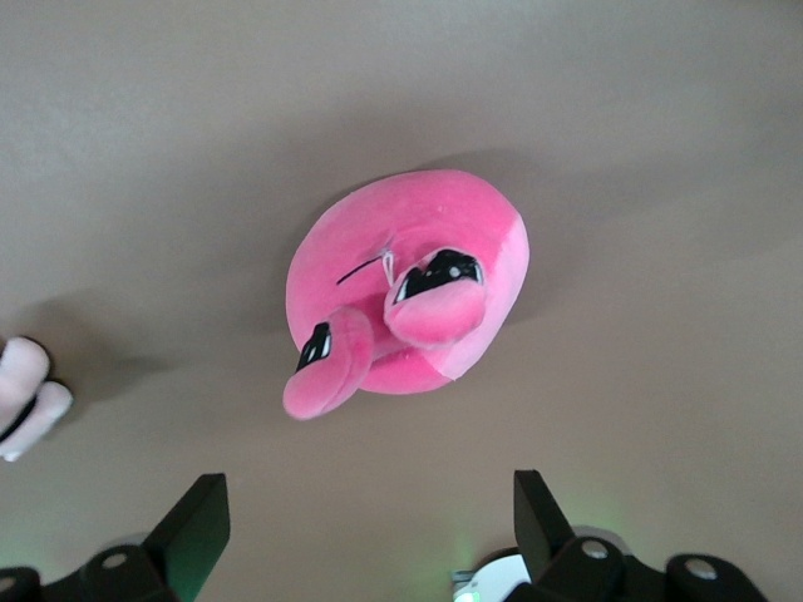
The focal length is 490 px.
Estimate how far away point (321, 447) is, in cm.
53.5
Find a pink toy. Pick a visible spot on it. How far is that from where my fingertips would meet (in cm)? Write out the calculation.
Where the fingertips would meet: pixel (372, 479), depth ≈ 16.4 cm
Pink toy: pixel (405, 279), depth ≈ 25.6 cm
Ahead = object depth - fingertip depth = 25.6 - 16.4 = 9.2 cm
Right of the fingertips ≈ 1.2 cm
Down from the fingertips ≈ -7.2 cm
Straight-line distance = √(ahead² + right² + down²) = √(9.2² + 1.2² + (-7.2)²) = 11.7 cm
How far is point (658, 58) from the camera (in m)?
0.34
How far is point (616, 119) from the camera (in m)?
0.36
